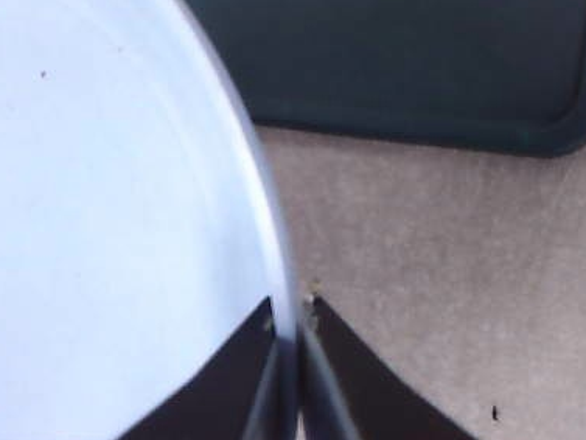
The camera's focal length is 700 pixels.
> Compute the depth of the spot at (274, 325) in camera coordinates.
The spot at (274, 325) sits about 12 centimetres away.
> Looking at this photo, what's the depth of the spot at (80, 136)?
The spot at (80, 136) sits about 16 centimetres away.
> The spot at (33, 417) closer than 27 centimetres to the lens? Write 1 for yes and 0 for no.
1
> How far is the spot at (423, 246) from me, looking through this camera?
Estimated at 31 centimetres.
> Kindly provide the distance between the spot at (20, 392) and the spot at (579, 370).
They're about 21 centimetres apart.
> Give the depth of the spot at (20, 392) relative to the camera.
I'd say 19 centimetres.
